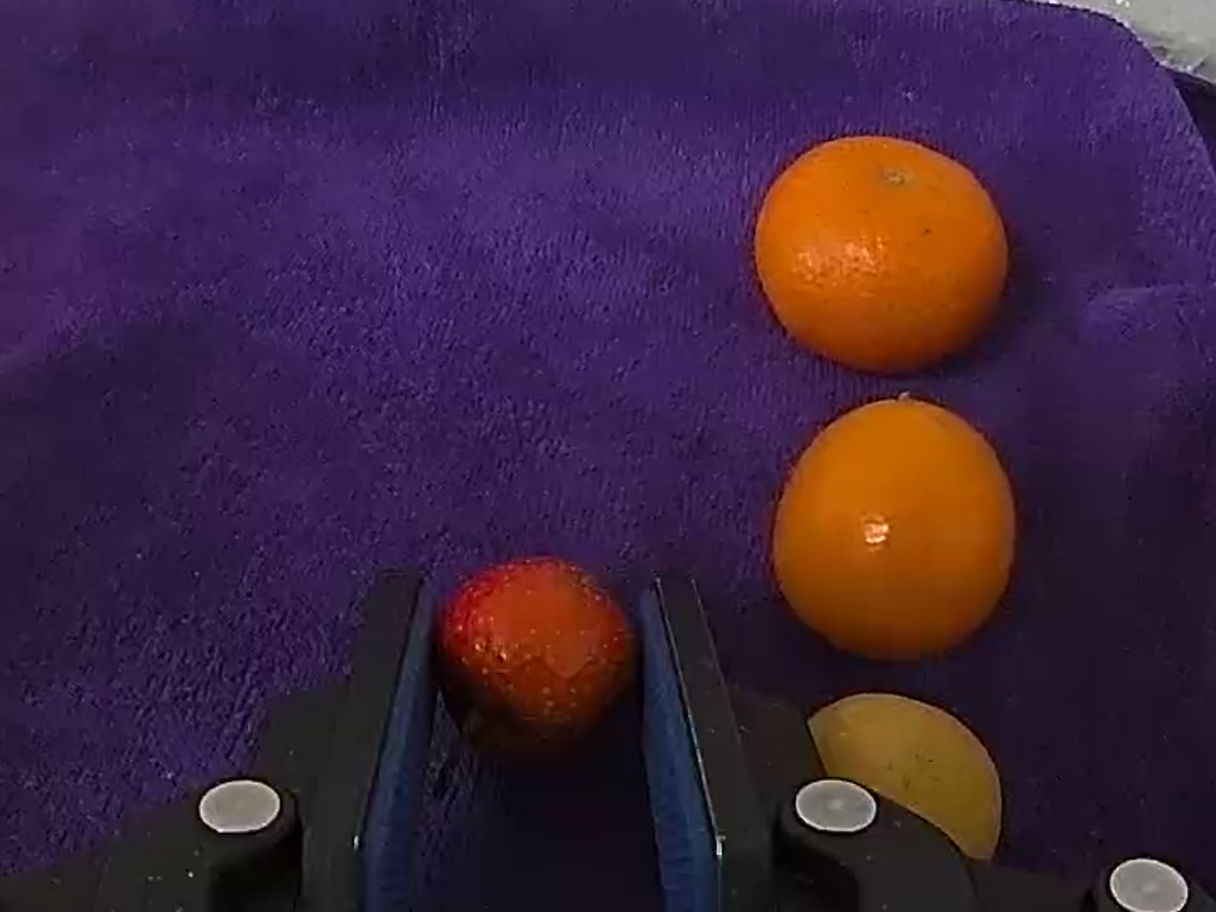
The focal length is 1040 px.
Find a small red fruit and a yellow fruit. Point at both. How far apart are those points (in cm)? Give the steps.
Small red fruit: at (538, 646), depth ~ 10.7 cm
Yellow fruit: at (914, 754), depth ~ 9.7 cm
Gap in the image plane ~ 4.0 cm
Depth gap = 10.7 - 9.7 = 1.0 cm
Distance = sqrt(gap in the image plane**2 + depth gap**2) = sqrt(4.0**2 + 1.0**2) = 4.1 cm
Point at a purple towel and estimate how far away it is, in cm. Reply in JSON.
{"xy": [240, 289], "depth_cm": 18.3}
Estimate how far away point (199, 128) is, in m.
0.21
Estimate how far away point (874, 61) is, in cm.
18.3
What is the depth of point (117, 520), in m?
0.15
